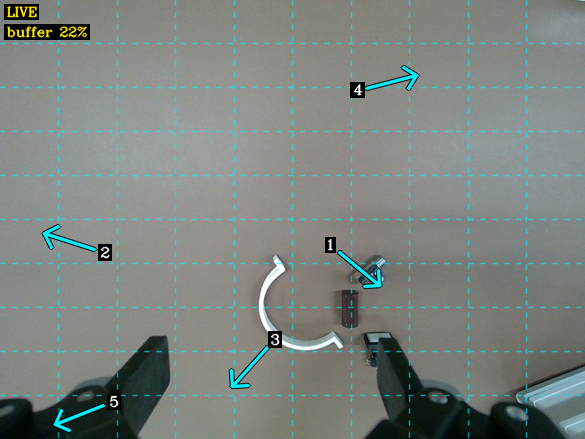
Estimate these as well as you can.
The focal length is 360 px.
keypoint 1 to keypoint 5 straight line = 23 inches
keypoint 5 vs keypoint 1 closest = keypoint 5
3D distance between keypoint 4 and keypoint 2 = 27 inches
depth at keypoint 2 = 24 inches
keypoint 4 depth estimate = 23 inches
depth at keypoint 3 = 26 inches
